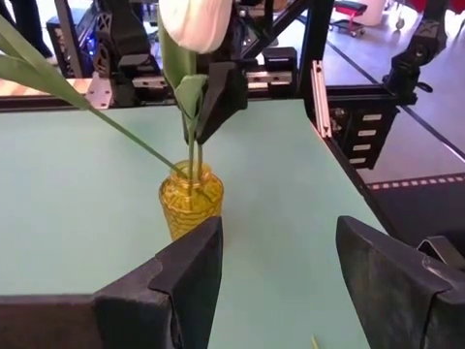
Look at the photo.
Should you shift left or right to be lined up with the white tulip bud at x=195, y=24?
Pretty sure it's left.
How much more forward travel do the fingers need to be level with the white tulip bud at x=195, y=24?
Approximately 0.06 meters.
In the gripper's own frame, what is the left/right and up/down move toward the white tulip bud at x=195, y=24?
It's 0.04 meters left and 0.07 meters up.
